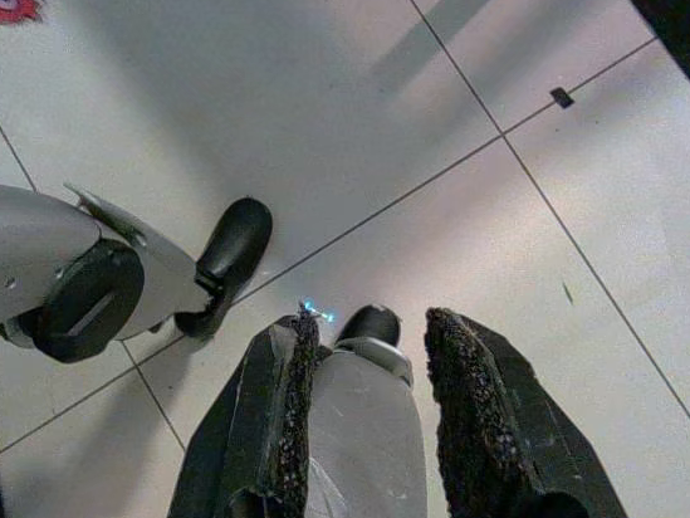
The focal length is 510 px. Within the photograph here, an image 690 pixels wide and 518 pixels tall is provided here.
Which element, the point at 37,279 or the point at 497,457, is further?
the point at 37,279

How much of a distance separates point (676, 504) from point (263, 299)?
56.2 centimetres

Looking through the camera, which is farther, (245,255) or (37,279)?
(245,255)

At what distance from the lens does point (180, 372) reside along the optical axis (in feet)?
2.293

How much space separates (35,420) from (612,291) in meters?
0.813

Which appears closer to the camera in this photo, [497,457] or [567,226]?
[497,457]

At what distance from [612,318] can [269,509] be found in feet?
2.217

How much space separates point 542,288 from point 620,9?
0.394 meters

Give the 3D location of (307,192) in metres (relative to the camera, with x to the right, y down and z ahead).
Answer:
(-0.052, -0.091, 0.694)

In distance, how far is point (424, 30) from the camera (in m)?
0.709

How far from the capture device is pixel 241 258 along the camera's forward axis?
669mm

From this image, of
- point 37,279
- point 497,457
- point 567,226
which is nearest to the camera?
point 497,457

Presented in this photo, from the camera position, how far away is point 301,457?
79 mm

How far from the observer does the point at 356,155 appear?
69.4 cm

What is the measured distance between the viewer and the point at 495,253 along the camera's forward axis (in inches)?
26.10

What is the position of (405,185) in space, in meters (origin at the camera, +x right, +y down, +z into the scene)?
(0.079, -0.098, 0.682)

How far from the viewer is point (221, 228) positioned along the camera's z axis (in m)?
0.682

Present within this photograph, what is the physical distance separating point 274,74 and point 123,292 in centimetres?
47.5

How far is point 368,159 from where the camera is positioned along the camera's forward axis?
0.692 m

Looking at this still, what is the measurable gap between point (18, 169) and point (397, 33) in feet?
1.910

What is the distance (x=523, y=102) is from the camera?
68.7 centimetres

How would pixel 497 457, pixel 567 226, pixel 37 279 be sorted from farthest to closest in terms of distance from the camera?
pixel 567 226 → pixel 37 279 → pixel 497 457

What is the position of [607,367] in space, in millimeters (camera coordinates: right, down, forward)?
(326, 135, 642)
